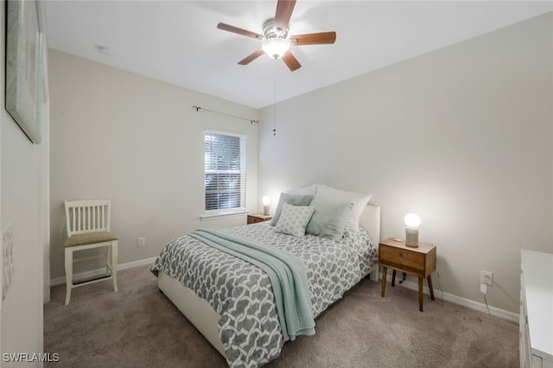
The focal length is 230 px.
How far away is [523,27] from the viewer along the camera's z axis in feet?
6.64

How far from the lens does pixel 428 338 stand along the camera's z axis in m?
1.83

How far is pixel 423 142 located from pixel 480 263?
1.32 metres

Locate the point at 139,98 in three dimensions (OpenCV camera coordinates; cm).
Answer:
(-184, -115, 311)

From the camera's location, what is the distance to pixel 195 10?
1.93 metres

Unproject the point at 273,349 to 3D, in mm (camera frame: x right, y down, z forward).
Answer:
(-20, 1069, 1496)

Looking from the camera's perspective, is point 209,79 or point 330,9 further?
point 209,79

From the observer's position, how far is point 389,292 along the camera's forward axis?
255 centimetres

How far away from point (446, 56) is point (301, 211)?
7.32 ft

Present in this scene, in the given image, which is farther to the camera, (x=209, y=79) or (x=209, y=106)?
(x=209, y=106)

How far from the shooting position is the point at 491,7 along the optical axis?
1.87m

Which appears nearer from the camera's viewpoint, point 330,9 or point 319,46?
point 330,9

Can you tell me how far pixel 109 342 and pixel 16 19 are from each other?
2.09 meters

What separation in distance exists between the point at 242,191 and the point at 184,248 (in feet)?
7.71

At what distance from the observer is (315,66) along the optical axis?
2.85 meters

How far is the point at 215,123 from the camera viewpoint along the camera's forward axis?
12.8 feet

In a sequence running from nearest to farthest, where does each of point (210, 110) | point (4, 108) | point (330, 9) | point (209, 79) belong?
point (4, 108) < point (330, 9) < point (209, 79) < point (210, 110)

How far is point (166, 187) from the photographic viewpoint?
11.1 ft

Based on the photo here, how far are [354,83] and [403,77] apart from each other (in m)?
0.62

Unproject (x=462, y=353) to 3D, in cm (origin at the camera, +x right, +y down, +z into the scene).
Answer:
(135, 123, 168)

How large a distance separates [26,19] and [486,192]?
3.14m

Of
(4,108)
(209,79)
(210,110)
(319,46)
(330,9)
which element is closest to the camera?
(4,108)

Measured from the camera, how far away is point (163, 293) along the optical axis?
2414 millimetres
